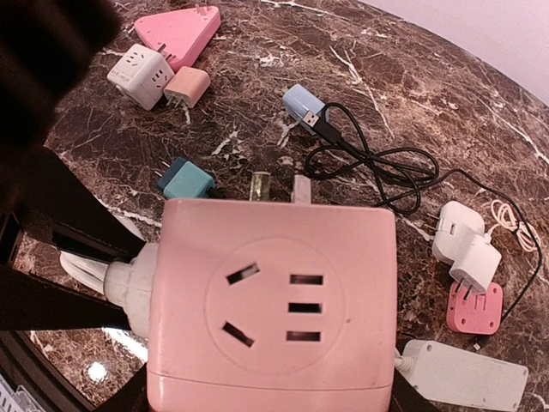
Q: How far apart are pixel (390, 23) and pixel (437, 160) in real space, point to point?
A: 0.27 m
Q: What's the distance from my viewpoint to pixel (390, 23)?
A: 0.40 m
Q: Do you think pixel (188, 81) or pixel (44, 306) is closer to the camera?
A: Pixel (44, 306)
